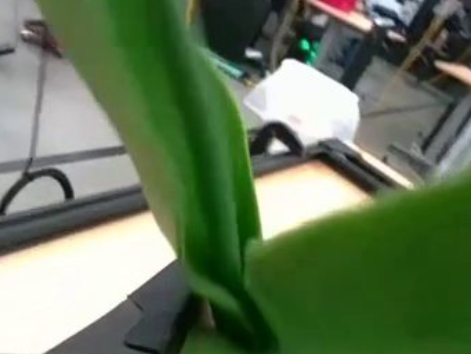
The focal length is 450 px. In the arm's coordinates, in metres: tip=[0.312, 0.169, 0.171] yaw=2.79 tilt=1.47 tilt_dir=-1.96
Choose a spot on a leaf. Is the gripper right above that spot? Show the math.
Leaf: pixel (464, 303)
Spot straight below the gripper: below the picture
Offset right in the picture ≈ 0.010 m
Offset up in the picture ≈ -0.043 m (measured parallel to the ground, though from here the point appears above the landing spot)
Picture right, in the arm's axes = (cos(yaw), sin(yaw)) = (cos(2.79), sin(2.79)) = (-0.939, 0.344)
Picture up, in the arm's axes = (-sin(yaw), cos(yaw)) = (-0.344, -0.939)
Move = offset right × picture right + offset up × picture up = 0.010 × (-0.939, 0.344) + (-0.043) × (-0.344, -0.939) = (0.005, 0.044) m
Goal = tip + move = (0.312, 0.169) + (0.005, 0.044) = (0.317, 0.213) m
Distance to move = √(0.005² + 0.044²) = 0.044 m
Lined up (within 0.02 m)? 0.044 ≥ 0.02, so no
